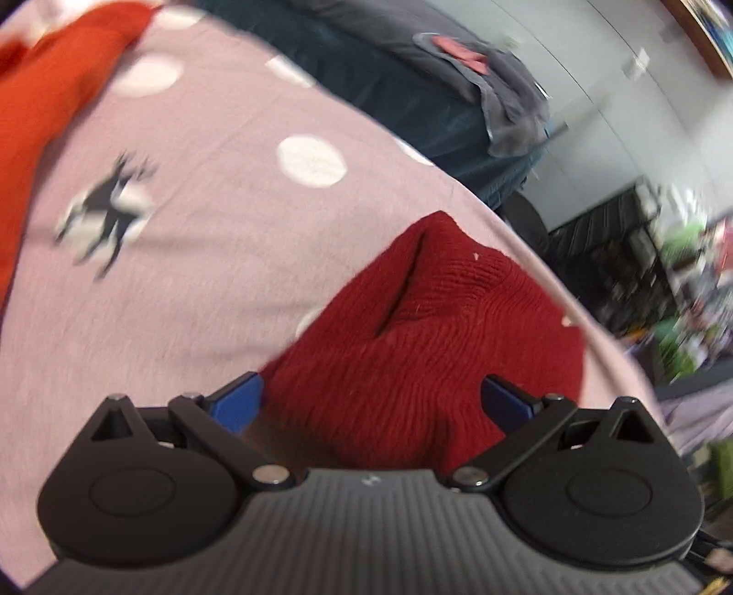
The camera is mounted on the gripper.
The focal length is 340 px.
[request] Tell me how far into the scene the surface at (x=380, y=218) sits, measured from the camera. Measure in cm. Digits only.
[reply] 28.9
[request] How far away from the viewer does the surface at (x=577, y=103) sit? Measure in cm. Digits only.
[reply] 95.3
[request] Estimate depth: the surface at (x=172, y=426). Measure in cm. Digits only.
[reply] 8.1
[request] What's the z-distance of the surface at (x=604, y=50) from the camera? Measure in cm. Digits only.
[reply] 75.1
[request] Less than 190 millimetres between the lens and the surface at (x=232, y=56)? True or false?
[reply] false
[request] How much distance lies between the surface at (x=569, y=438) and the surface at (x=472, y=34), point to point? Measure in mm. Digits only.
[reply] 1422
